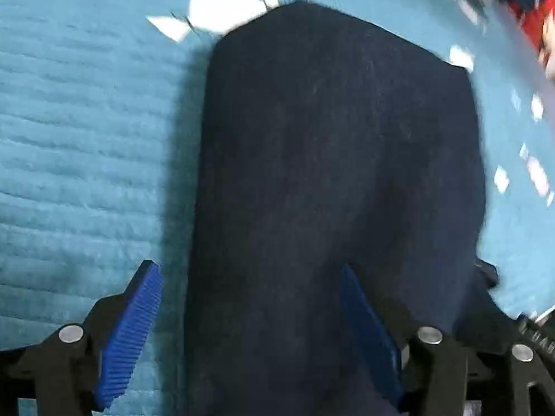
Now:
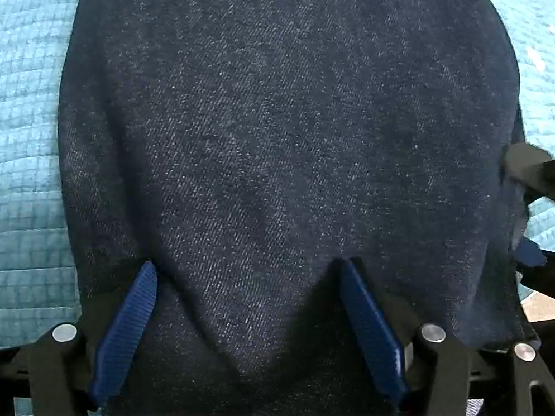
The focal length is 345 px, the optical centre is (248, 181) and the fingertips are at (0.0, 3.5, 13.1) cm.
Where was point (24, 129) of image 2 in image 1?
[141, 191]
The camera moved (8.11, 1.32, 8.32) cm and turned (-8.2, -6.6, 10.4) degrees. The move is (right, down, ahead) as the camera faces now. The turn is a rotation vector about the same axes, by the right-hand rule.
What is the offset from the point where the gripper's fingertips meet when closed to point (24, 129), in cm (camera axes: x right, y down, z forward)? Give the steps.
Match in image 1: (141, 191)
Lens distortion: too large to triangulate
Depth by eye ≈ 17.1 cm
Right of the camera ≈ -13.2 cm
Down from the camera ≈ -3.1 cm
From the fingertips = (right, down, depth) − fingertips = (-13.2, -3.1, 17.1) − (0.0, 3.5, 13.1) = (-13.2, -6.6, 4.0) cm
Between the fingers? no
